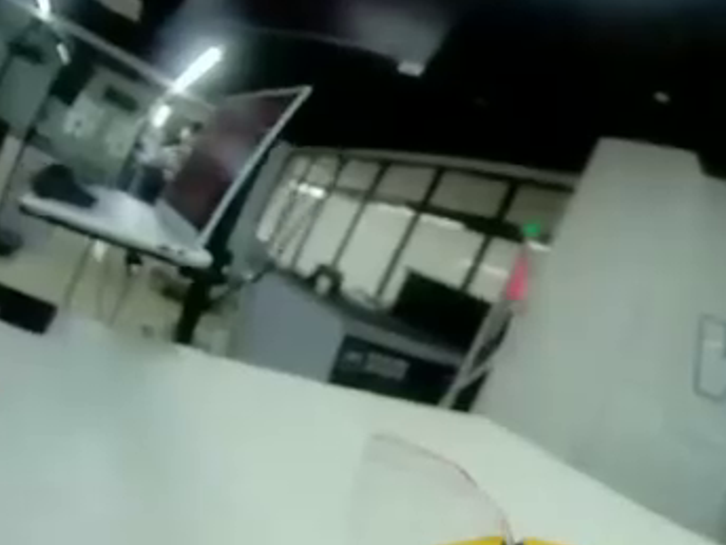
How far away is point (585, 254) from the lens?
258.2 centimetres

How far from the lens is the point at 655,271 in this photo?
2.265m

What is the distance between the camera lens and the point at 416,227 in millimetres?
4452

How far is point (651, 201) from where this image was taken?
2.407 metres

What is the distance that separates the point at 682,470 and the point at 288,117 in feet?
8.161

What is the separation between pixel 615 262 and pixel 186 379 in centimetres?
261.6

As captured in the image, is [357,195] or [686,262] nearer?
[686,262]

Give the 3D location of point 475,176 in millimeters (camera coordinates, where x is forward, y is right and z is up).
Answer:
(4167, 1048, 941)

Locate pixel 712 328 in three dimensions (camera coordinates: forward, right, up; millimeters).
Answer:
(1940, 1932, -272)

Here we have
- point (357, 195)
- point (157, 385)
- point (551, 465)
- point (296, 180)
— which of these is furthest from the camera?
point (296, 180)

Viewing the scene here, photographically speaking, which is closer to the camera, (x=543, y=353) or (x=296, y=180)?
(x=543, y=353)

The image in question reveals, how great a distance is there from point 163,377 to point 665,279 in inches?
104.11

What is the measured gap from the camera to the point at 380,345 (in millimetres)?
2254

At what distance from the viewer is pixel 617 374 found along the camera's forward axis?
222.2 centimetres

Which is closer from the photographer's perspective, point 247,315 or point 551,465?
point 551,465

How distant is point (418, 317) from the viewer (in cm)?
320.3

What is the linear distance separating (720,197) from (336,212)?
4.174 m

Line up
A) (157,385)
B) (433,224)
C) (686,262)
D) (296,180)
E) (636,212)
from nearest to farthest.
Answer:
(157,385) < (686,262) < (636,212) < (433,224) < (296,180)

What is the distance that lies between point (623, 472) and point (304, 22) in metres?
2.537

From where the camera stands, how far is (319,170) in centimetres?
600.5

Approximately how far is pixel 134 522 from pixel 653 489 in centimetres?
254.2

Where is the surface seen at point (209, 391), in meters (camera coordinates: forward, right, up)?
(0.509, -0.192, -0.134)

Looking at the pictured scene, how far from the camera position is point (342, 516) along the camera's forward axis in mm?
355
